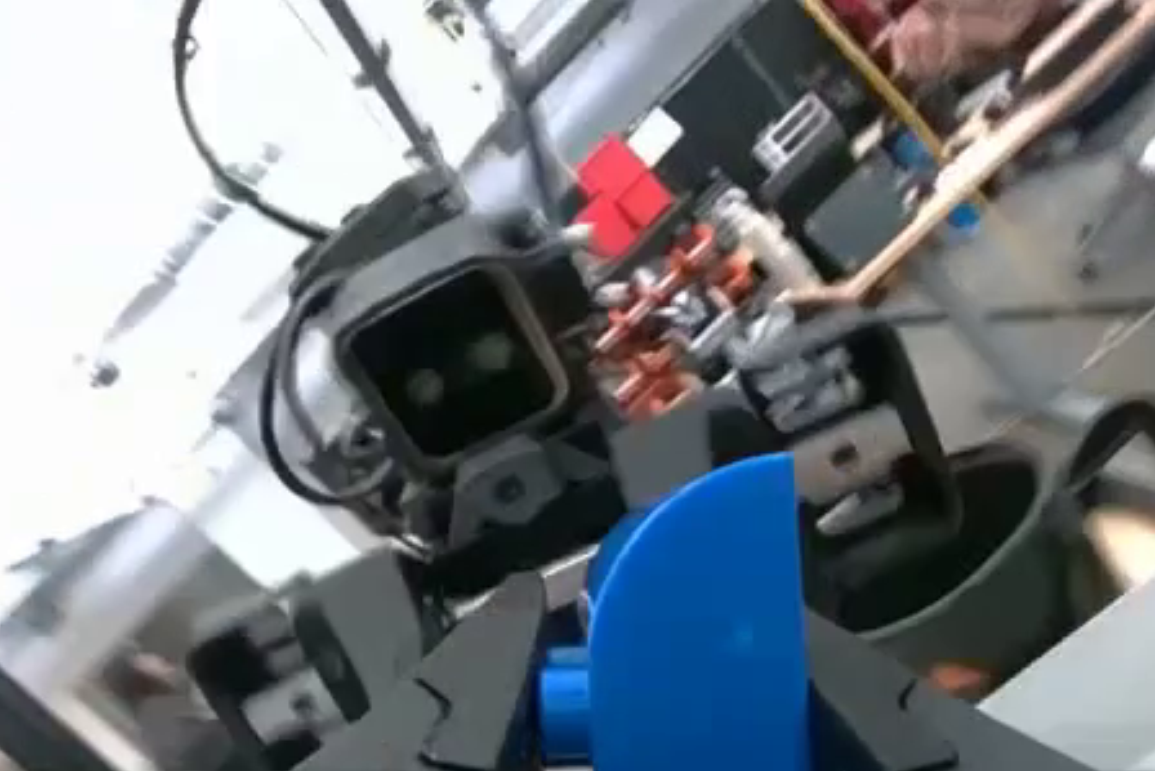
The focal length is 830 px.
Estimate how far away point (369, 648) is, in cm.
18.7
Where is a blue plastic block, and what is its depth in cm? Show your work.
Position in the image: (697, 607)
Edges: (594, 700), (808, 690)
Span in the image = sqrt((808 - 594)**2 + (700 - 690)**2) = 214 px
Physical span ~ 1.9 cm
Distance from the camera = focal length * physical span / span in the image = 830 * 1.9 / 214 = 7.4 cm
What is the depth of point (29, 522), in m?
4.268
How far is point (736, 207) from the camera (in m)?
2.419
